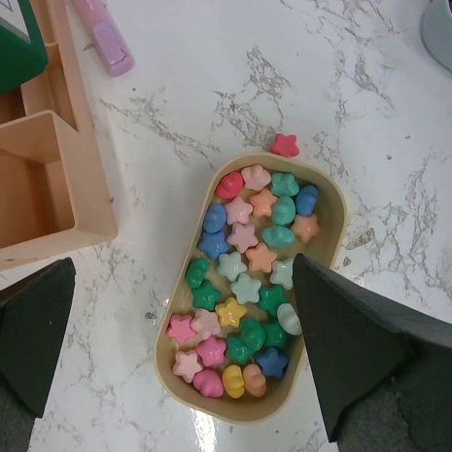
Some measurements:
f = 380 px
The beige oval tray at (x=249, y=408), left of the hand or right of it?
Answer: right
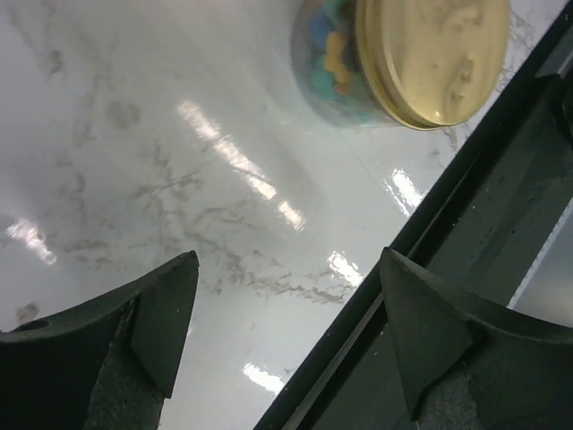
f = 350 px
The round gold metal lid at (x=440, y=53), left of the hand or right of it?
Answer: right
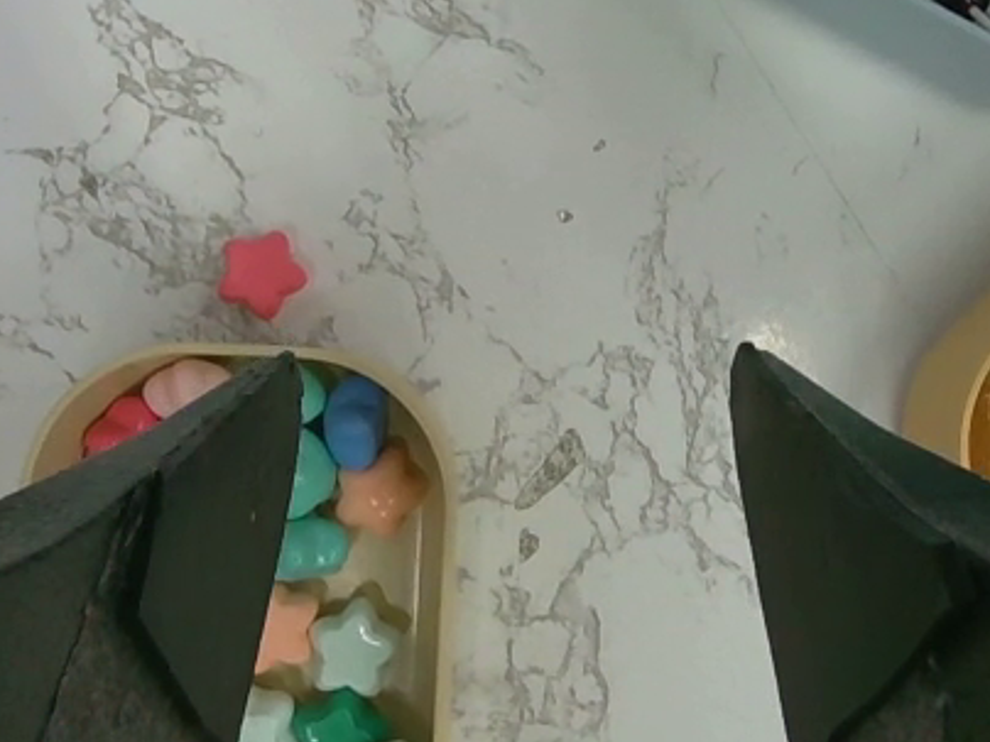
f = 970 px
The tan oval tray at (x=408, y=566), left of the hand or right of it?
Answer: left
